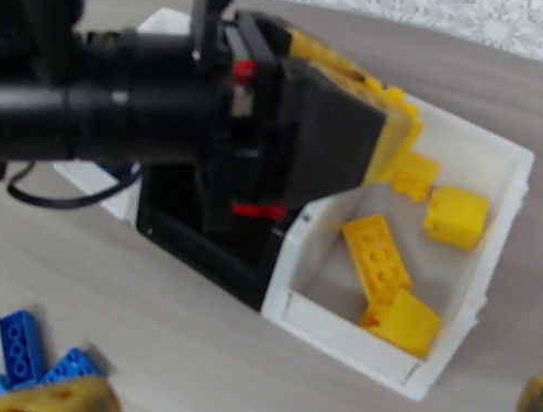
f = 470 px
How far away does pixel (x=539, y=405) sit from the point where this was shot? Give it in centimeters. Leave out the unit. 7.8
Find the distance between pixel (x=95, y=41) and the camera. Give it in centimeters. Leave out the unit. 16.2
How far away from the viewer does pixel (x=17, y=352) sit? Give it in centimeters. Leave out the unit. 31.9
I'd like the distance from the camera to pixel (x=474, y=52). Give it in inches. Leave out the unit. 17.7
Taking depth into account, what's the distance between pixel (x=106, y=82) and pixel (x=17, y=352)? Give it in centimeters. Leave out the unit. 27.8
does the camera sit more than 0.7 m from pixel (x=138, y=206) No.
